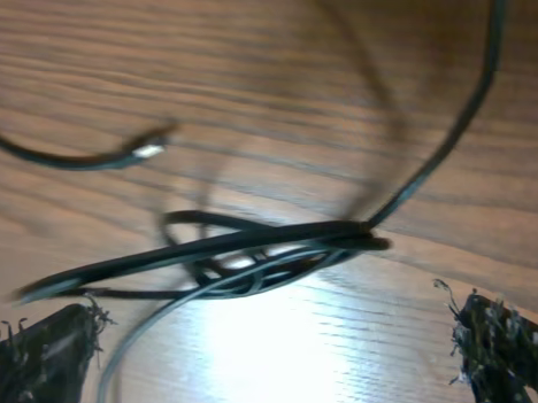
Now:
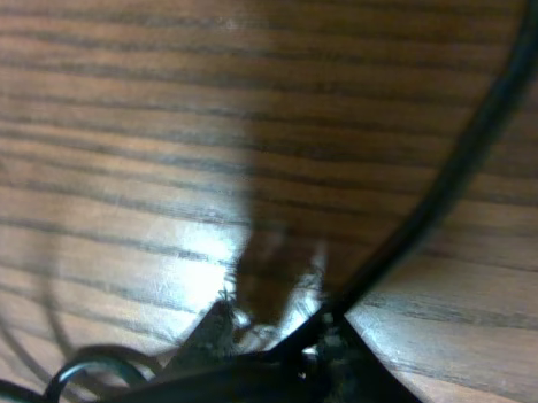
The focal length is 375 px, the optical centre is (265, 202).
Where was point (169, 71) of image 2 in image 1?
[291, 62]
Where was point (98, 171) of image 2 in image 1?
[241, 115]
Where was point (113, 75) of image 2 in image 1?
[259, 63]
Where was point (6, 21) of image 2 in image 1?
[204, 32]
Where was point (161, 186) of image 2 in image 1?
[277, 124]
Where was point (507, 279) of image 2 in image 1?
[463, 179]
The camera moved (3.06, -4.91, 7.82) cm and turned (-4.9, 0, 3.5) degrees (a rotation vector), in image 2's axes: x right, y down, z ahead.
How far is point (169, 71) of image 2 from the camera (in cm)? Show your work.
Same point in image 1: (291, 62)
Lens distortion: small
Corrected for the turn = (291, 62) rotated by (4.9, 0, -3.5) degrees = (282, 23)
Parallax in x = 282 - 169 = 113 px
Pixels from centre = 282 - 265 = 17 px
Depth = (focal length · move right - pixels from centre · move ahead) / parallax = (375 · 3.06 - 17 · 7.82) / 113 = (1147.5 - 132.94) / 113 = 1014.56 / 113 = 9.0 cm
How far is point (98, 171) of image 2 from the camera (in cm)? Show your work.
Same point in image 1: (241, 115)
Lens distortion: small
Corrected for the turn = (241, 115) rotated by (4.9, 0, -3.5) degrees = (234, 82)
Parallax in x = 234 - 98 = 136 px
Pixels from centre = 234 - 265 = -31 px
Depth = (focal length · move right - pixels from centre · move ahead) / parallax = (375 · 3.06 - (-31) · 7.82) / 136 = (1147.5 - (-242.42)) / 136 = 1389.92 / 136 = 10.2 cm
